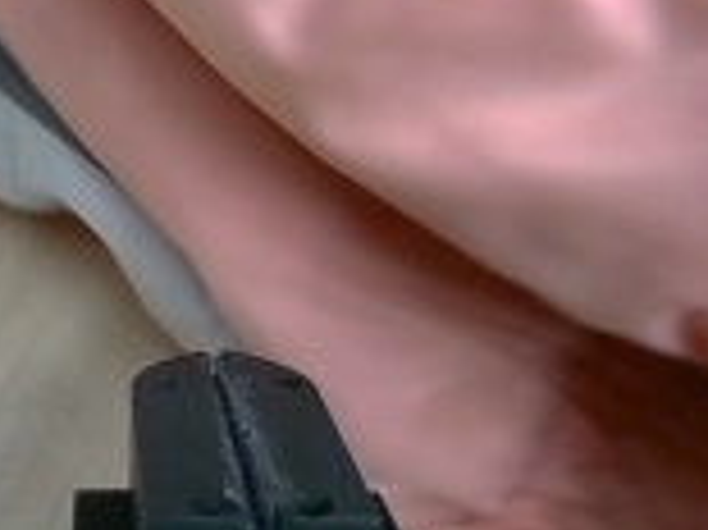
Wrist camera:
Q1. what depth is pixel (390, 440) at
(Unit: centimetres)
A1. About 12.4cm

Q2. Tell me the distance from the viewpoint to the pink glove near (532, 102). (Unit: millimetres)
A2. About 117mm

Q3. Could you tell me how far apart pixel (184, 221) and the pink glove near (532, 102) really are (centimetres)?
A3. About 4.1cm

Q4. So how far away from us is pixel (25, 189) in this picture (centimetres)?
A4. About 14.4cm

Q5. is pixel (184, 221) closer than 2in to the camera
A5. No

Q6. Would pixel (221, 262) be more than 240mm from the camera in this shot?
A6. No

